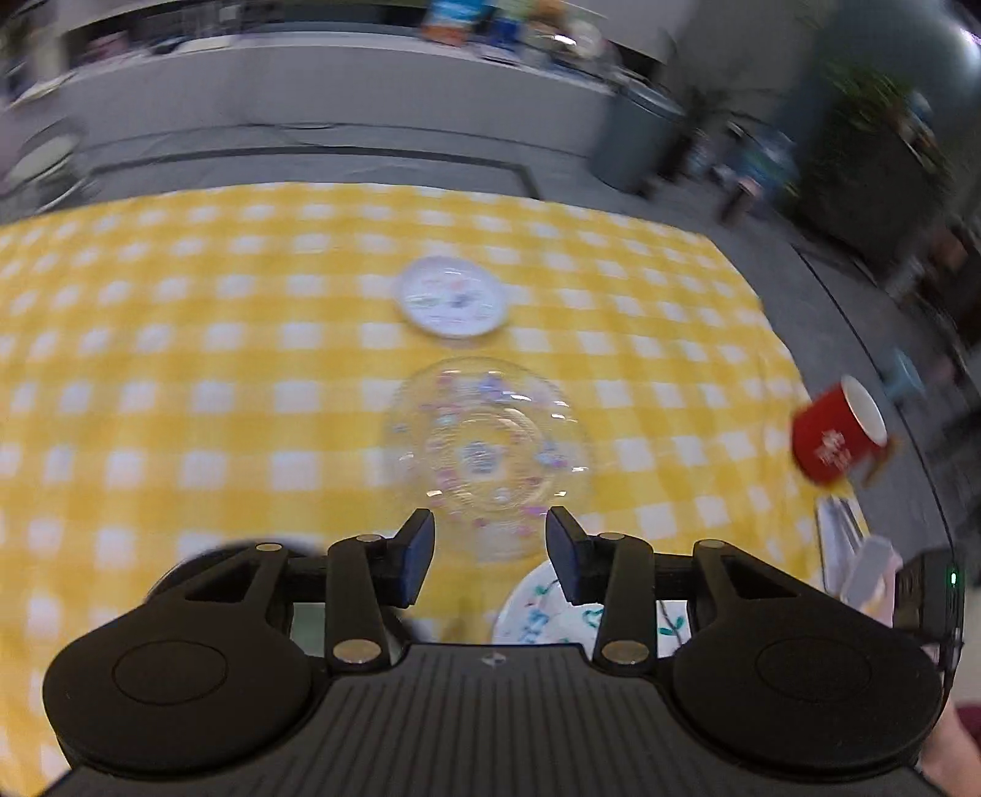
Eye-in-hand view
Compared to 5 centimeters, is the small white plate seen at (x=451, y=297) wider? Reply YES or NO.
YES.
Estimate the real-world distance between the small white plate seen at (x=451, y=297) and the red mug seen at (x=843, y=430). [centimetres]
39.4
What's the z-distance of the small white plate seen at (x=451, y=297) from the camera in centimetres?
38.2
